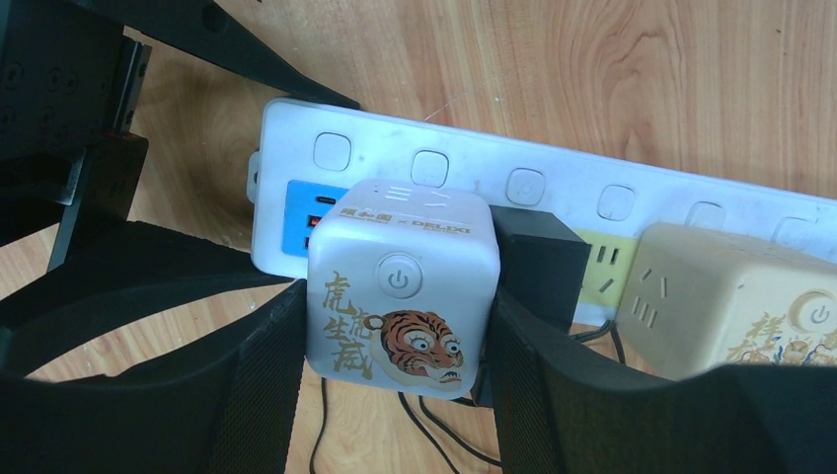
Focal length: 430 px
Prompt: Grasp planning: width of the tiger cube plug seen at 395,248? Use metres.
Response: About 0.055 m.

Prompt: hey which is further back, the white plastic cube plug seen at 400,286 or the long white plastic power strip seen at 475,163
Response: The long white plastic power strip.

